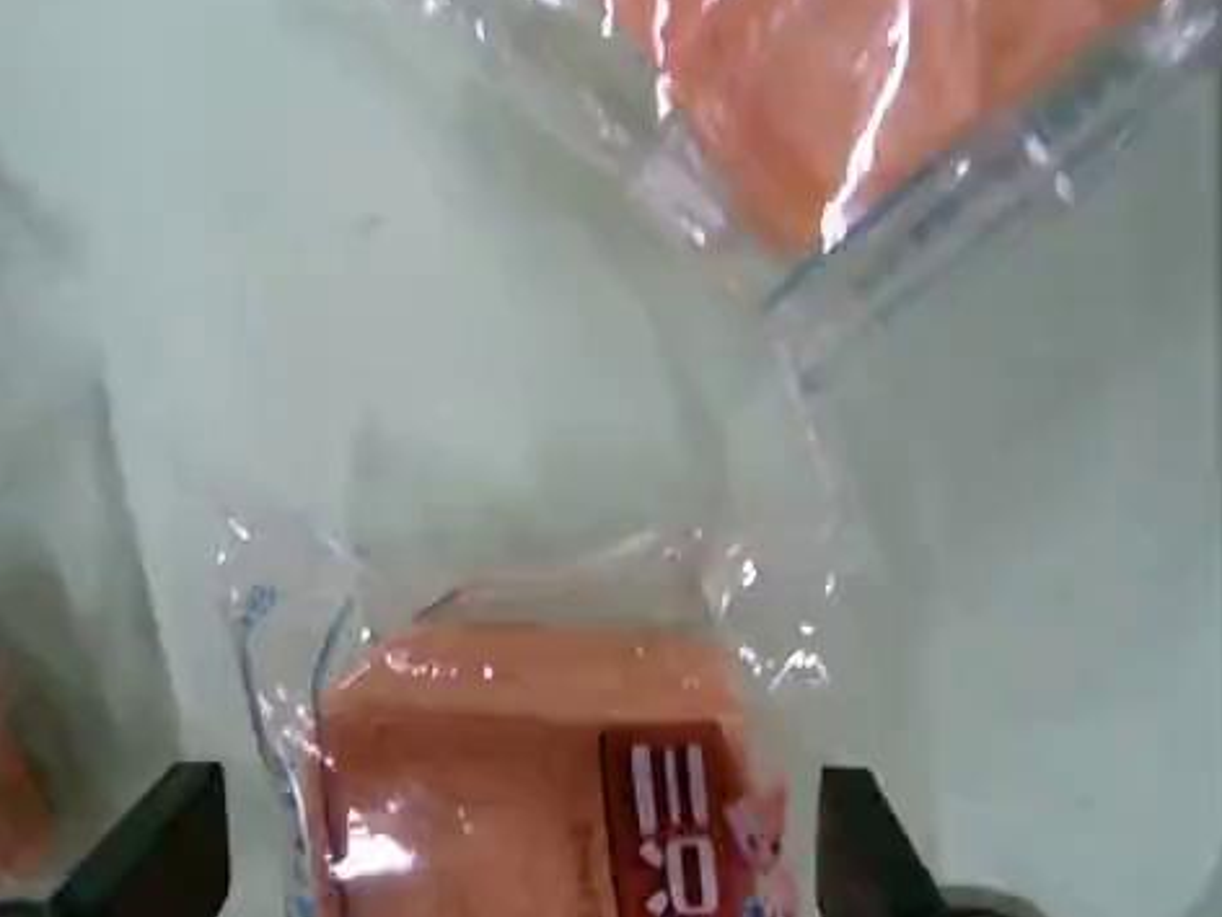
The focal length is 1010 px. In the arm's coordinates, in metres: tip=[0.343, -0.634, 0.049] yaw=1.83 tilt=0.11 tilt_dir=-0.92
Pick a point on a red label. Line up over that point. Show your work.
Red label: at (684, 879)
Spot straight below the gripper: (528, 780)
Offset right in the image ≈ 0.025 m
Offset up in the image ≈ -0.013 m
Image right, in the arm's axes = (cos(yaw), sin(yaw)) = (cos(1.83), sin(1.83)) = (-0.256, 0.967)
Image up, in the arm's axes = (-sin(yaw), cos(yaw)) = (-0.967, -0.256)
Move = offset right × image right + offset up × image up = 0.025 × (-0.256, 0.967) + (-0.013) × (-0.967, -0.256) = (0.006, 0.028) m
New position = tip + move = (0.343, -0.634) + (0.006, 0.028) = (0.349, -0.606) m
Distance to move = √(0.006² + 0.028²) = 0.029 m
Lined up before moving (within 0.02 m)? 0.029 ≥ 0.02, so no
